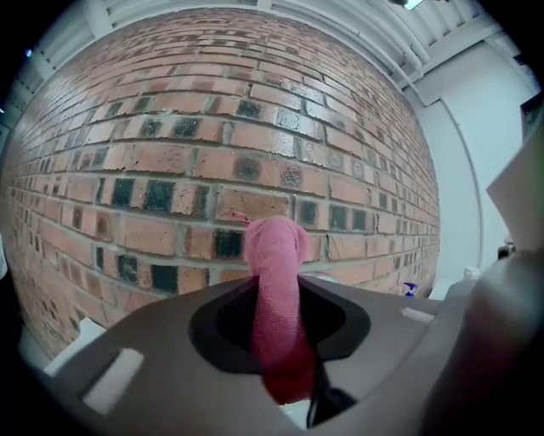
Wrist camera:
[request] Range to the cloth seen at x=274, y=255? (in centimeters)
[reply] In this image, the depth of the cloth seen at x=274, y=255 is roughly 9.6cm.
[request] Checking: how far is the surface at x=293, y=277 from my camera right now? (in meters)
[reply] The surface at x=293, y=277 sits 0.088m from the camera.
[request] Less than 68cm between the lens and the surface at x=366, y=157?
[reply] Yep.
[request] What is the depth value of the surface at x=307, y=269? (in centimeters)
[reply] The depth of the surface at x=307, y=269 is 21.5cm.
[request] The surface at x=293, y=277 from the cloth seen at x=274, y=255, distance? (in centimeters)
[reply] The cloth seen at x=274, y=255 lies at a distance from the surface at x=293, y=277 of about 2.2cm.
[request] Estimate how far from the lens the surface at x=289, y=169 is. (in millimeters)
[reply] From the lens, the surface at x=289, y=169 is about 214mm away.
